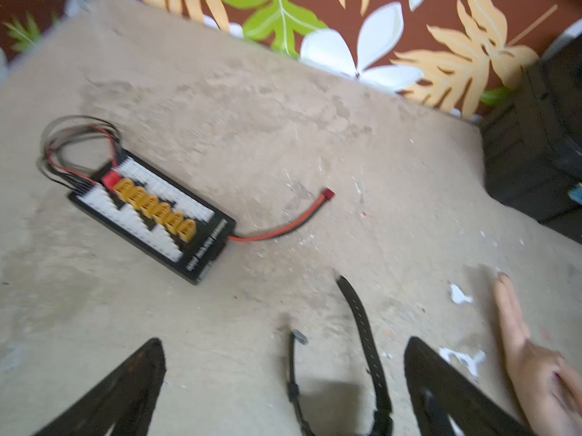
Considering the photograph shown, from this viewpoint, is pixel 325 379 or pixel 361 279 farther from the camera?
pixel 361 279

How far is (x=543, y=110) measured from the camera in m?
0.339

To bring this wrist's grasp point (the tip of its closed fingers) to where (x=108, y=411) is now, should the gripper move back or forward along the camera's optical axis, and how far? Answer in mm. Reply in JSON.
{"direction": "back", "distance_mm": 30}

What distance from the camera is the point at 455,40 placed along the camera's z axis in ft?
1.332

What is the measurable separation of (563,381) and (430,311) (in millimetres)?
117

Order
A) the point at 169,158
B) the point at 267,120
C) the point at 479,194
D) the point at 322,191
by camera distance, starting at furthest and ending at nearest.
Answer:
the point at 479,194 → the point at 267,120 → the point at 322,191 → the point at 169,158

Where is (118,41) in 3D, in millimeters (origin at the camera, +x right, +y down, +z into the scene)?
(-239, -230, 331)

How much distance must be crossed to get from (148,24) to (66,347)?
41.0 centimetres

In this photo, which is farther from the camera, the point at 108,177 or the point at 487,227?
the point at 487,227

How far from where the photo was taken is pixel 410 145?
0.400 m

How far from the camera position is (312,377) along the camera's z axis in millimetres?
223

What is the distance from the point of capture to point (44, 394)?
173 mm

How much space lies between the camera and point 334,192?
318 mm

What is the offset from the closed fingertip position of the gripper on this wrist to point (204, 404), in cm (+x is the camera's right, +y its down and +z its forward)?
(-6.7, 8.9, 9.9)

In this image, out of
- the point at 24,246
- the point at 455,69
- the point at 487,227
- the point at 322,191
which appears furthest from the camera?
the point at 455,69

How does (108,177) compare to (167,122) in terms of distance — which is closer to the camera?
(108,177)

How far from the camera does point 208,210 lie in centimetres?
24.5

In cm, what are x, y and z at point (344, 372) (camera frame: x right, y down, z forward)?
(5.0, 13.5, 23.2)

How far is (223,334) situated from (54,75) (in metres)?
0.344

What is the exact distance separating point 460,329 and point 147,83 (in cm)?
47.4

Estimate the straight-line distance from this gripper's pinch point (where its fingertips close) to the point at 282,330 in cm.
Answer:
14.6

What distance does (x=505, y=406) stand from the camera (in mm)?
259

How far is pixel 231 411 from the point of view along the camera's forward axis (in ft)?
0.649

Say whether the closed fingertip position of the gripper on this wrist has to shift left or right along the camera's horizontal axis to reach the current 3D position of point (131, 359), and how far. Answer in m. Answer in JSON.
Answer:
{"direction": "left", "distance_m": 0.051}

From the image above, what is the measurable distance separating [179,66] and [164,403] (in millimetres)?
373

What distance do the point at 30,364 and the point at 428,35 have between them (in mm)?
613

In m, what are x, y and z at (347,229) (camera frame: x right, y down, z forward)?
(0.069, 0.013, 0.300)
